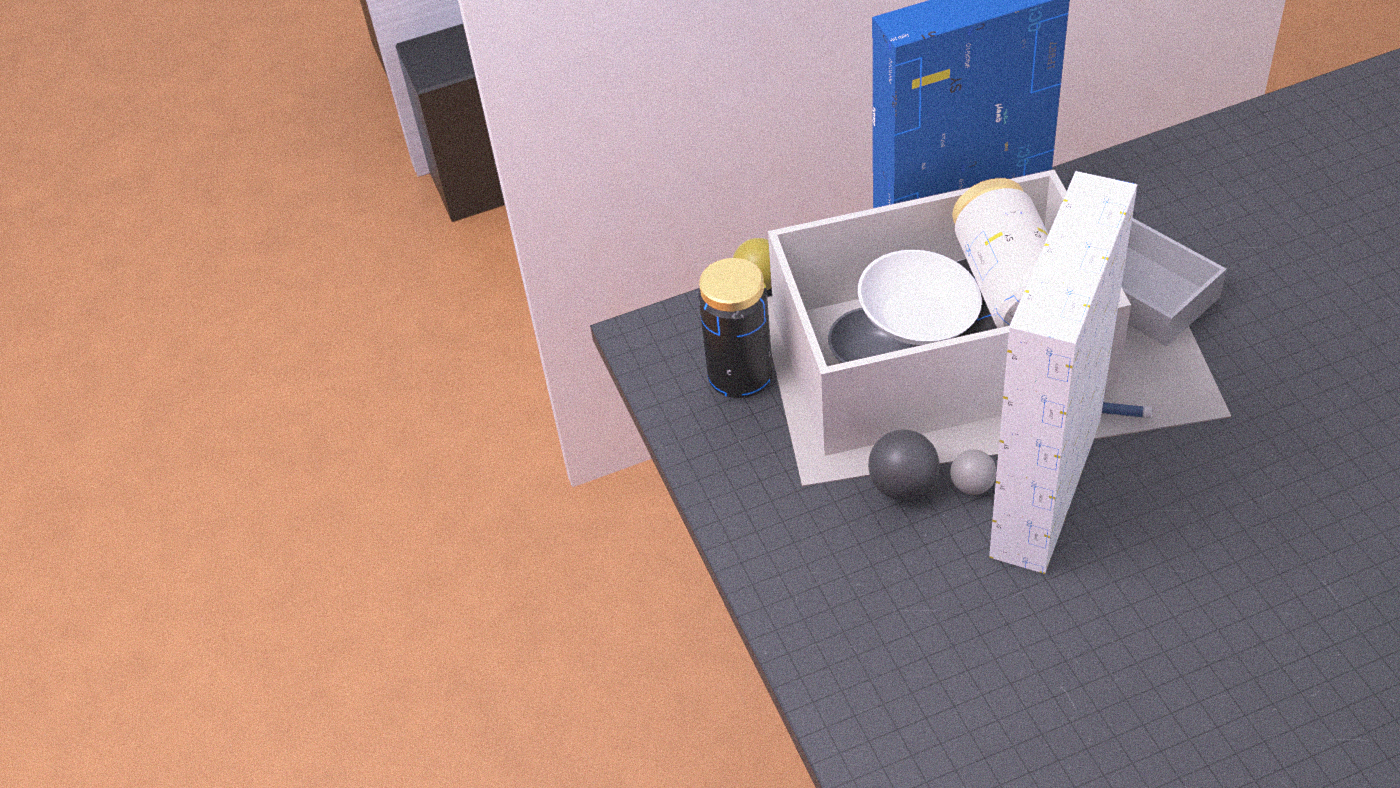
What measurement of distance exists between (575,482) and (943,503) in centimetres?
95.3

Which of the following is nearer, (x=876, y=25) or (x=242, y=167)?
(x=876, y=25)

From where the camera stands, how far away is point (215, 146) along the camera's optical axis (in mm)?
3005

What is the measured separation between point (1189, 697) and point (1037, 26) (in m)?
0.648

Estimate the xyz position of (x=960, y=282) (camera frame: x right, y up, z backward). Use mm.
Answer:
(258, 110, -1619)

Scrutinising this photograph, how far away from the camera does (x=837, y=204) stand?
7.236 ft

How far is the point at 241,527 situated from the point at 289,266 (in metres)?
0.551

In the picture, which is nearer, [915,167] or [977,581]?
[977,581]

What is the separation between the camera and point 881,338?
167.9cm

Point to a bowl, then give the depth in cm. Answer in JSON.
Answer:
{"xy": [919, 296], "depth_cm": 163.1}

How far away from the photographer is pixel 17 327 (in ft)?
8.960

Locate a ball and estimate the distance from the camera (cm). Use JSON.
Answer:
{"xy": [973, 472], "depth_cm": 152.0}

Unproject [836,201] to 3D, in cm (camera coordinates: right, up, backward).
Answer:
(18.4, 25.9, -220.1)

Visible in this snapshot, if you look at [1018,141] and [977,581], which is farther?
[1018,141]

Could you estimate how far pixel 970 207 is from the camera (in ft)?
5.229

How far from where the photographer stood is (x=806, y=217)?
2.200 meters

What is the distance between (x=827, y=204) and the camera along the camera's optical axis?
2.198m

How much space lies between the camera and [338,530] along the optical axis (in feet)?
7.847

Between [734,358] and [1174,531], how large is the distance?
0.445 metres
